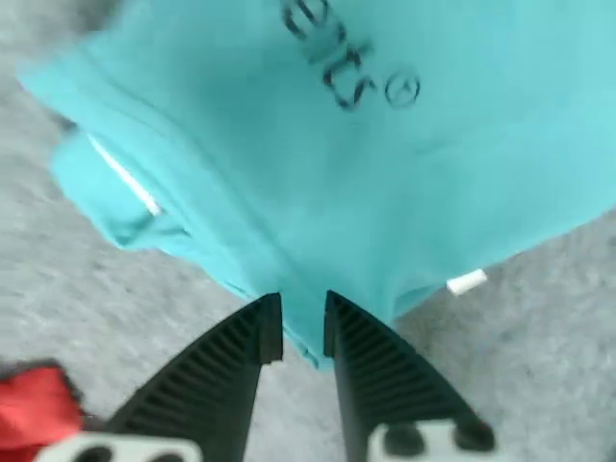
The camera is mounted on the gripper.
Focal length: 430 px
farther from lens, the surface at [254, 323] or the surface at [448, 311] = the surface at [448, 311]
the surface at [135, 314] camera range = 190 mm
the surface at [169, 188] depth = 158 mm
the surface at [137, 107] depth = 151 mm
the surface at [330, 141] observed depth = 158 mm
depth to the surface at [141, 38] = 143 mm
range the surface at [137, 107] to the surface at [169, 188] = 29 mm
